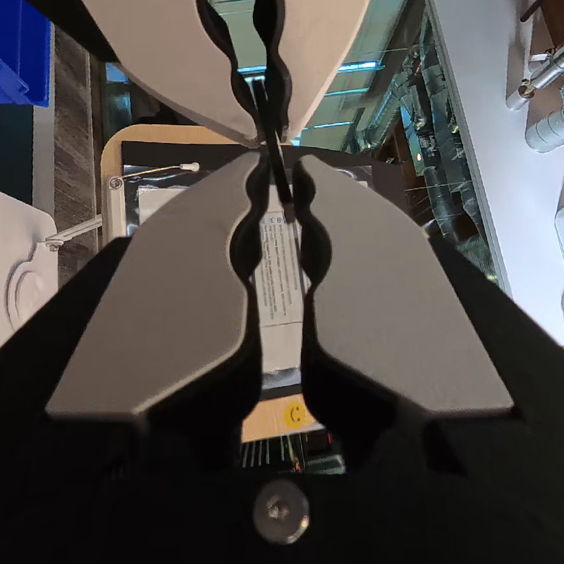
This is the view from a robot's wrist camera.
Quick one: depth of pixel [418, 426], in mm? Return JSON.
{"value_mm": 68}
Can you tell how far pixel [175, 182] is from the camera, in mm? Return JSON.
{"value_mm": 505}
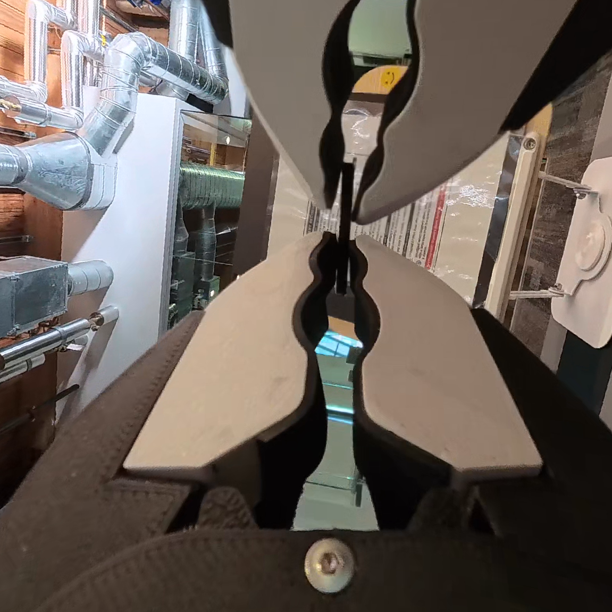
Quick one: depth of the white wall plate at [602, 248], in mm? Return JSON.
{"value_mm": 473}
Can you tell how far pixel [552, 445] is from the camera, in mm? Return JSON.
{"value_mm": 66}
